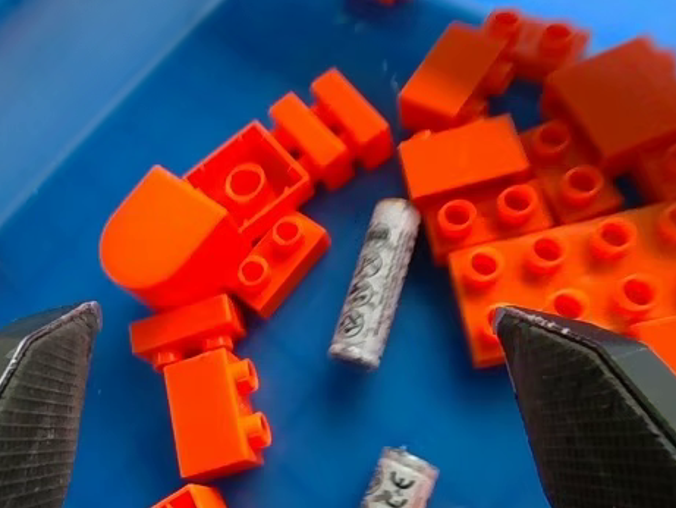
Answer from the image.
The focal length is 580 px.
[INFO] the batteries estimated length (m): 0.048
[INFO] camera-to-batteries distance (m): 0.153
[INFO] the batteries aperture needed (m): 0.013
